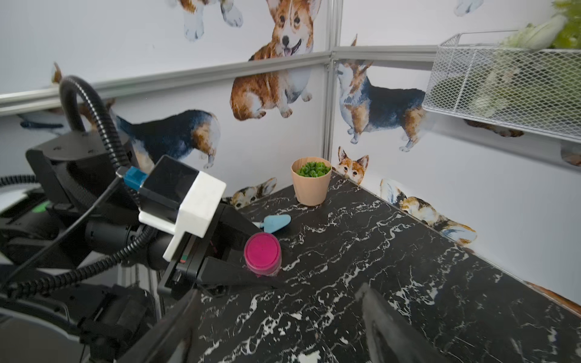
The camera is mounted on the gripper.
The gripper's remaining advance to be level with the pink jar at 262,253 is 69 millimetres.
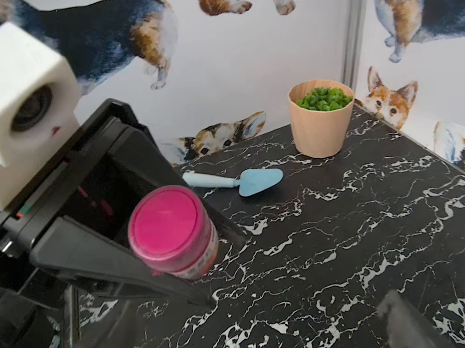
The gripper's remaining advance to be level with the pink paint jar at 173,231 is 30 millimetres.
